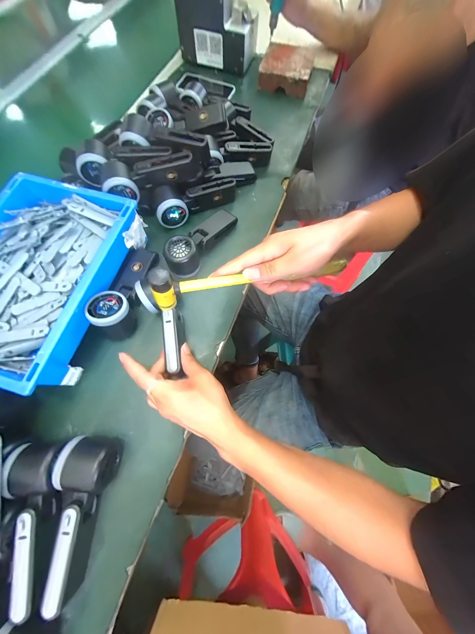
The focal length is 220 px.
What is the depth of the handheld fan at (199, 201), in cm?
43.6
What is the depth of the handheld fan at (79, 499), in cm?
27.2
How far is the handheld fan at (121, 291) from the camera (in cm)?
36.8
